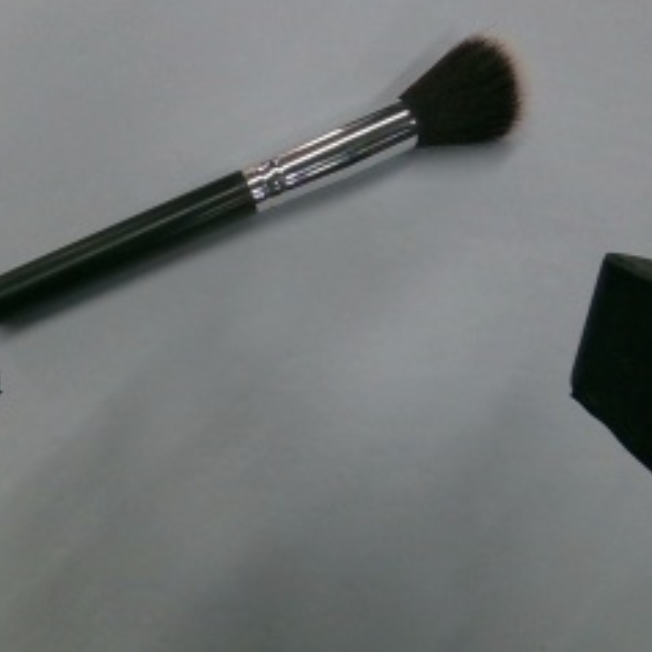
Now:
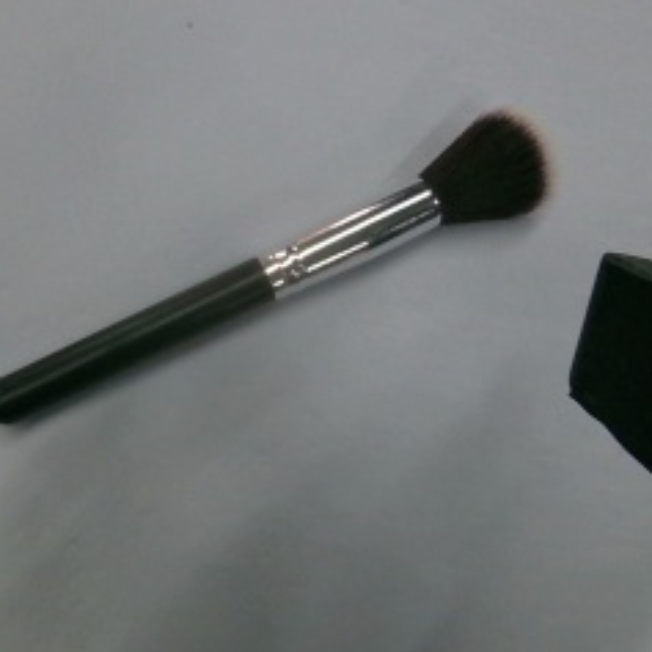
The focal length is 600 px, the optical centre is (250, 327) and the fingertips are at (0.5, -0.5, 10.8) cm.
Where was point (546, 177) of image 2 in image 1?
[519, 100]
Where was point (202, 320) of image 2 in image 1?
[185, 230]
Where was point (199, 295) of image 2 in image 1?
[183, 203]
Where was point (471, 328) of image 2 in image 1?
[447, 246]
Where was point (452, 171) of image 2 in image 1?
[430, 95]
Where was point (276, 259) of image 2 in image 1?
[258, 172]
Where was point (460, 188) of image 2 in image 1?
[438, 112]
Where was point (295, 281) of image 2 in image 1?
[276, 194]
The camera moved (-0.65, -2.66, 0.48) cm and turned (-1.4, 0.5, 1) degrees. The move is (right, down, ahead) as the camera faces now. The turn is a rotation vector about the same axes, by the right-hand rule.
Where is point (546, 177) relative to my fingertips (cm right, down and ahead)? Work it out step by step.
Same point in image 1: (519, 100)
Lens distortion: small
With the camera's turn undone = (519, 100) rotated by (1.4, -0.5, -1) degrees = (511, 79)
Disparity in y = 79 - 177 = -98 px
Pixels from centre = 79 - 327 = -248 px
Depth = (focal length * move down - pixels from centre * move ahead) / disparity = (600 * (-2.66) - (-248) * 0.48) / (-98) = (-1596 - (-119.04)) / (-98) = -1476.96 / (-98) = 15.1 cm
Right of the camera = (x - centre x) * depth / focal length = (546 - 250) * 15.1 / 600 = 7.4 cm
Down from the camera = (y - centre y) * depth / focal length = (177 - 327) * 15.1 / 600 = -3.8 cm
Offset = (right, down, depth) - fingertips = (7.4, -3.8, 15.1) - (0.5, -0.5, 10.8) = (6.9, -3.3, 4.3) cm
Between the fingers? no
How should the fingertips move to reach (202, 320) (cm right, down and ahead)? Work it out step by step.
Same point in image 1: (185, 230)
Lens distortion: small
With the camera's turn undone = (185, 230) rotated by (1.4, -0.5, -1) degrees = (178, 216)
Disparity in y = 216 - 320 = -104 px
Pixels from centre = 216 - 327 = -111 px
Depth = (focal length * move down - pixels from centre * move ahead) / disparity = (600 * (-2.66) - (-111) * 0.48) / (-104) = (-1596 - (-53.28)) / (-104) = -1542.72 / (-104) = 14.8 cm
Right of the camera = (x - centre x) * depth / focal length = (202 - 250) * 14.8 / 600 = -1.2 cm
Down from the camera = (y - centre y) * depth / focal length = (320 - 327) * 14.8 / 600 = -0.2 cm
Offset = (right, down, depth) - fingertips = (-1.2, -0.2, 14.8) - (0.5, -0.5, 10.8) = (-1.7, 0.3, 4.0) cm
Between the fingers? no
